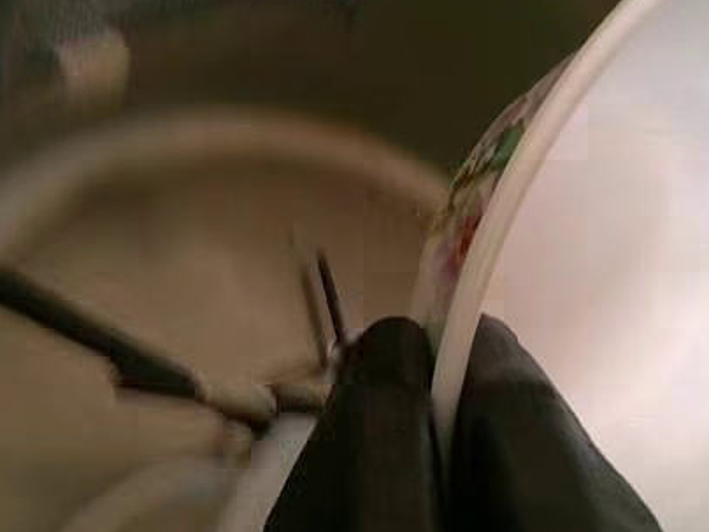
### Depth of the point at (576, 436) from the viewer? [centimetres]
It's roughly 6.6 cm from the lens.

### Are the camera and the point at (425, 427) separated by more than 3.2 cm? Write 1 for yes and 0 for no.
1

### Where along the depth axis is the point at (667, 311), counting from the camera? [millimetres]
147 mm, roughly.

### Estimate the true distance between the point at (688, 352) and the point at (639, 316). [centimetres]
It's about 1.6 cm.

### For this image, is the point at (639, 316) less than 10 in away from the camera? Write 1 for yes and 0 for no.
1

